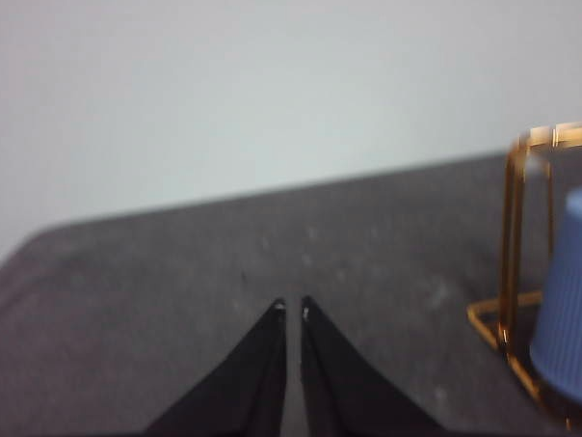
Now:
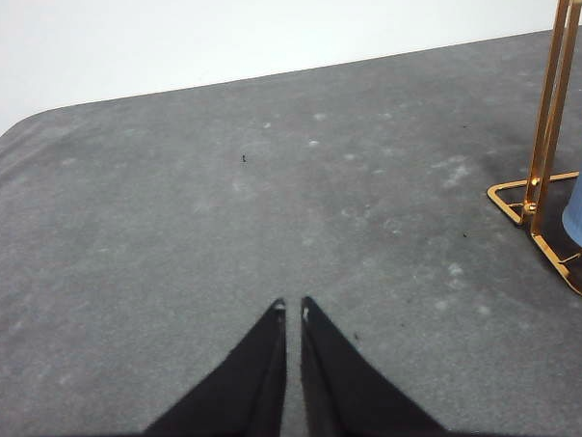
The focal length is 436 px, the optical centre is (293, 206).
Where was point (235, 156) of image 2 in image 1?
[235, 274]
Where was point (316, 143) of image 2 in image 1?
[310, 260]
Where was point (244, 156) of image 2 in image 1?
[244, 274]
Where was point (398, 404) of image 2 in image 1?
on the gripper
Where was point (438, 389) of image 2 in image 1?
out of view
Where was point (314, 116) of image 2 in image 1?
[308, 233]
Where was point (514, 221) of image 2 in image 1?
[491, 343]
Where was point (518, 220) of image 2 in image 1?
[495, 342]
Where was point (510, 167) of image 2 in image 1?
[486, 288]
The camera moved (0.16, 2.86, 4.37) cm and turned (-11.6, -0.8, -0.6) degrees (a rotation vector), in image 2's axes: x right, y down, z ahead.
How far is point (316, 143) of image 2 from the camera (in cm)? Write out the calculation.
In image 1: (310, 260)
Lens distortion: small
Without the rotation = (310, 260) rotated by (11.6, 0.8, 0.6) degrees = (316, 172)
Disparity in y = 172 − 143 = 29 px
Pixels from centre = 172 − 206 = -34 px
Depth = (focal length × move down − pixels from centre × move ahead) / disparity = (436 × 2.86 − (-34) × 4.37) / 29 = (1246.96 − (-148.58)) / 29 = 1395.54 / 29 = 48.1 cm
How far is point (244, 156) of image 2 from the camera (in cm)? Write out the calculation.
In image 1: (244, 274)
Lens distortion: small
Without the rotation = (244, 274) rotated by (11.6, 0.8, 0.6) degrees = (250, 185)
Disparity in y = 185 − 156 = 29 px
Pixels from centre = 185 − 206 = -21 px
Depth = (focal length × move down − pixels from centre × move ahead) / disparity = (436 × 2.86 − (-21) × 4.37) / 29 = (1246.96 − (-91.77)) / 29 = 1338.73 / 29 = 46.2 cm
